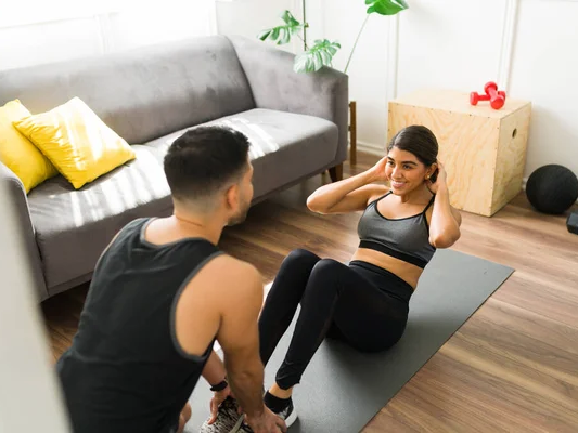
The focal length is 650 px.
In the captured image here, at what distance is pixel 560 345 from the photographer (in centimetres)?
232

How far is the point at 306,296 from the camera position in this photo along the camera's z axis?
1.88 metres

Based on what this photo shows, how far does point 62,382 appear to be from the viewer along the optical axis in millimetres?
1382

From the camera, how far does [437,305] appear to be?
2.55 m

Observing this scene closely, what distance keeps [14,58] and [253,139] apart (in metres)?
1.22

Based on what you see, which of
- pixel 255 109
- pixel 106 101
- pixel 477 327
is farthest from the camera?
pixel 255 109

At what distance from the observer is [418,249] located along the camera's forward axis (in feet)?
6.96

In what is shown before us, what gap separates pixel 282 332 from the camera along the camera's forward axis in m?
1.99

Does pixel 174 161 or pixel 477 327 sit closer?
pixel 174 161

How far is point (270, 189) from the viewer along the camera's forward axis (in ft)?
10.4

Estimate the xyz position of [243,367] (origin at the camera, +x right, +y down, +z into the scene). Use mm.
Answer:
(-109, 362, 1557)

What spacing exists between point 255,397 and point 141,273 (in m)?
0.50

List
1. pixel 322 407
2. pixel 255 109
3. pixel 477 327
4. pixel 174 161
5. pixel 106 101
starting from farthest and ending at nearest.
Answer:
pixel 255 109
pixel 106 101
pixel 477 327
pixel 322 407
pixel 174 161

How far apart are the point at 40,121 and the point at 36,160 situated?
0.53 ft

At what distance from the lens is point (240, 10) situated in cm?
396

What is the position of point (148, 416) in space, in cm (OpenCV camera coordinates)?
(-30, 43, 140)

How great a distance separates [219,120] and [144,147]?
508mm

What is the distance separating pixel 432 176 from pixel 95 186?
1383mm

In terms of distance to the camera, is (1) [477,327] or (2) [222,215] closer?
(2) [222,215]

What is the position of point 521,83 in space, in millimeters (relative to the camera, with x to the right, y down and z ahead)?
(1225, -701, 3403)

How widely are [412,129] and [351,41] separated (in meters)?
2.09

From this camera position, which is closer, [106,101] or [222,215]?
[222,215]

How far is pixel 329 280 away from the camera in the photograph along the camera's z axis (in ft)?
6.14
